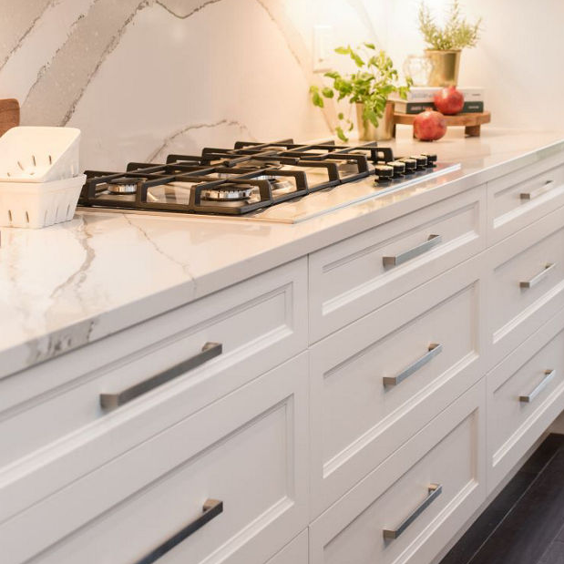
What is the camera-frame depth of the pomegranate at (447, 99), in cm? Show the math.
Opposite edges: (433, 101), (464, 101)
Real span parallel to the image plane ~ 8.6 cm
Apparent span = 464 - 433 = 31 px
Focal length ~ 1210 px
Distance = focal length * real span / apparent span = 1210 * 8.6 / 31 = 335.7 cm
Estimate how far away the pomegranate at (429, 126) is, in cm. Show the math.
Opposite edges: (412, 125), (446, 125)
Real span parallel to the image plane ~ 9.3 cm
Apparent span = 446 - 412 = 34 px
Distance = focal length * real span / apparent span = 1210 * 9.3 / 34 = 331.0 cm
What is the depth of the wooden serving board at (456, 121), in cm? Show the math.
Opposite edges: (391, 122), (490, 122)
Real span parallel to the image plane ~ 27.8 cm
Apparent span = 490 - 391 = 99 px
Distance = focal length * real span / apparent span = 1210 * 27.8 / 99 = 339.8 cm
